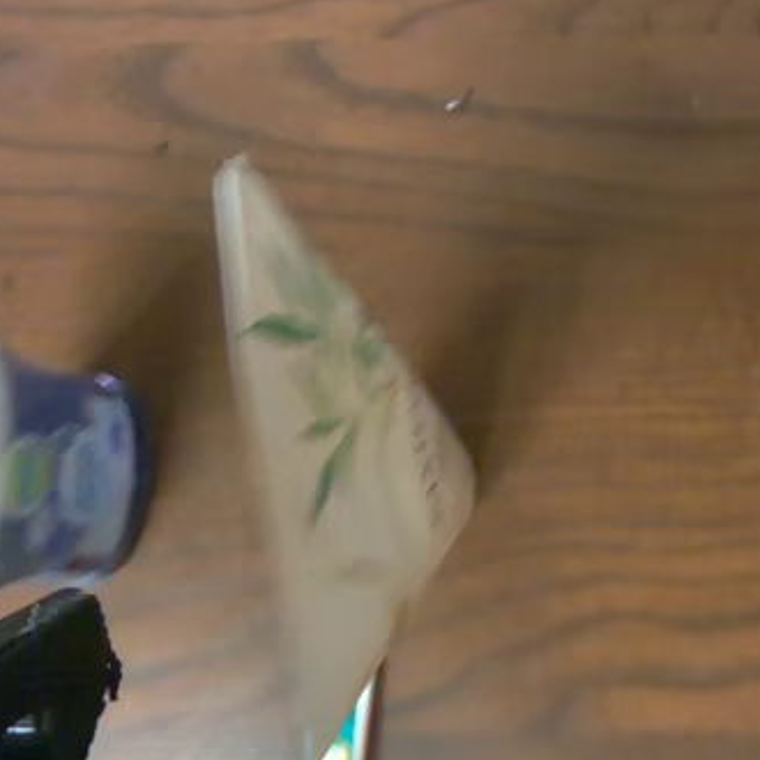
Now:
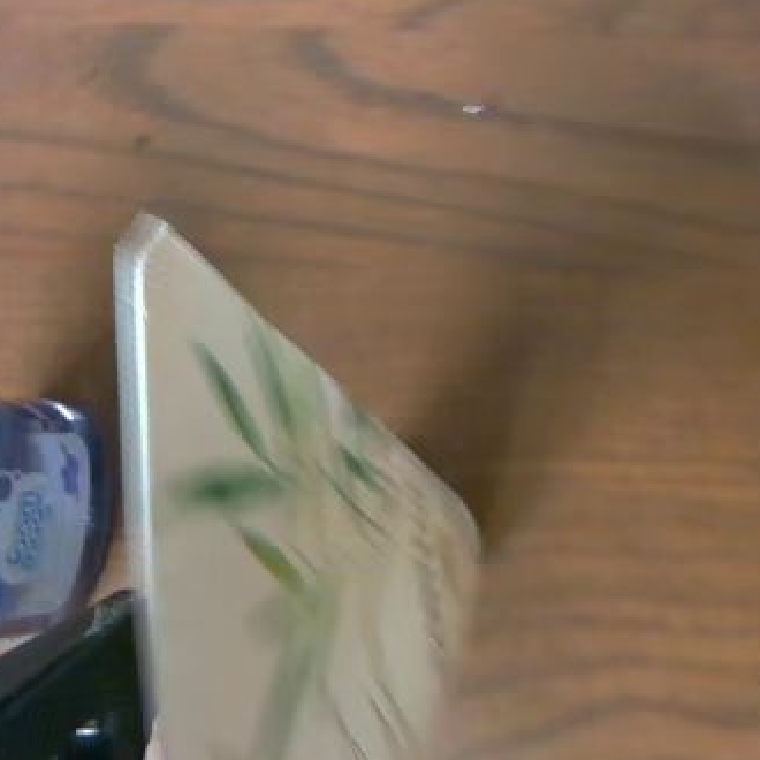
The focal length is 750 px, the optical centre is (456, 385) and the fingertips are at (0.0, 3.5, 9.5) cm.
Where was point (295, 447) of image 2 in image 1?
[324, 316]
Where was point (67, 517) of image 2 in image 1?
[116, 471]
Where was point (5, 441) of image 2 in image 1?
[68, 396]
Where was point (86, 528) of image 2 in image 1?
[131, 483]
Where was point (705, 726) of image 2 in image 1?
[680, 632]
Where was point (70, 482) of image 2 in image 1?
[117, 441]
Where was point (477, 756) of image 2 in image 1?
[481, 667]
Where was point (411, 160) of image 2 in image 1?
[399, 152]
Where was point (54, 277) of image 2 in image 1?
[88, 270]
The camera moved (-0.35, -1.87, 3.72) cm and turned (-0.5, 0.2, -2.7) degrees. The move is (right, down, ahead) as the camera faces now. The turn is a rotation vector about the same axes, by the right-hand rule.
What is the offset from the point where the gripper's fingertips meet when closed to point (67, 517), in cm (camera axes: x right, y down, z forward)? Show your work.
In image 1: (116, 471)
Lens distortion: small
Without the rotation = (116, 471) rotated by (0.5, -0.2, 2.7) degrees = (110, 448)
Parallax in y = 448 - 517 = -69 px
Pixels from centre = 448 - 385 = 63 px
Depth = (focal length * move down - pixels from centre * move ahead) / parallax = (750 * (-1.87) - 63 * 3.72) / (-69) = (-1402.5 - 234.36) / (-69) = -1636.86 / (-69) = 23.7 cm
Right of the camera = (x - centre x) * depth / focal length = (67 - 456) * 23.7 / 750 = -12.3 cm
Down from the camera = (y - centre y) * depth / focal length = (517 - 385) * 23.7 / 750 = 4.2 cm
Offset = (right, down, depth) - fingertips = (-12.3, 4.2, 23.7) - (0.0, 3.5, 9.5) = (-12.3, 0.7, 14.2) cm
Between the fingers? no
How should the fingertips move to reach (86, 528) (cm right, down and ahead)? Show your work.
In image 1: (131, 483)
Lens distortion: small
Without the rotation = (131, 483) rotated by (0.5, -0.2, 2.7) degrees = (124, 461)
Parallax in y = 461 - 528 = -67 px
Pixels from centre = 461 - 385 = 76 px
Depth = (focal length * move down - pixels from centre * move ahead) / parallax = (750 * (-1.87) - 76 * 3.72) / (-67) = (-1402.5 - 282.72) / (-67) = -1685.22 / (-67) = 25.2 cm
Right of the camera = (x - centre x) * depth / focal length = (86 - 456) * 25.2 / 750 = -12.4 cm
Down from the camera = (y - centre y) * depth / focal length = (528 - 385) * 25.2 / 750 = 4.8 cm
Offset = (right, down, depth) - fingertips = (-12.4, 4.8, 25.2) - (0.0, 3.5, 9.5) = (-12.4, 1.3, 15.7) cm
Between the fingers? no
